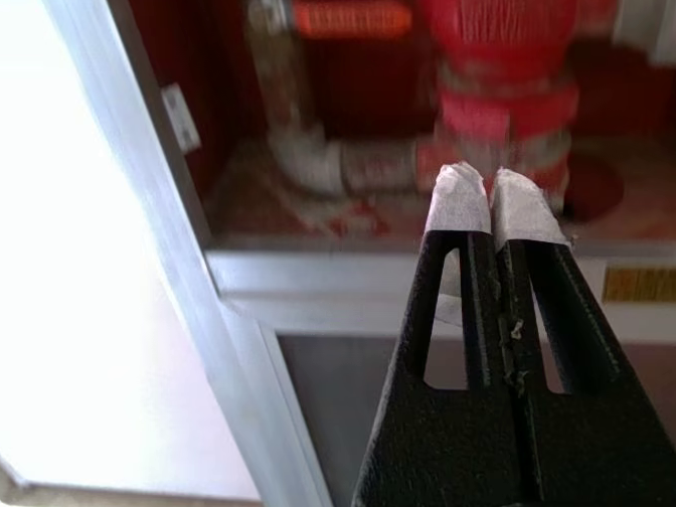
**Question:** ok so the surface at (x=25, y=260) and the surface at (x=649, y=360), which one is further away from the camera in this shot
**Answer:** The surface at (x=25, y=260) is farther.

**Question:** what is distance of the surface at (x=206, y=239) to the camera
Report lengths in centimeters.
**Answer:** It's 46.2cm away.

**Question:** What's the z-distance of the surface at (x=239, y=137) from the camera (centimeters)?
**Answer:** The depth is 58.1cm.

**Question:** Between the surface at (x=140, y=262) and the surface at (x=231, y=275), which is at greater depth?
**Answer:** That's the surface at (x=140, y=262).

**Question:** Estimate the camera's range to the surface at (x=637, y=196). Report lengths in centimeters.
**Answer:** 43.6cm or so.

**Question:** What distance is there between the surface at (x=637, y=196) and the surface at (x=206, y=239) (centimeters)?
**Answer:** Roughly 30.0cm.

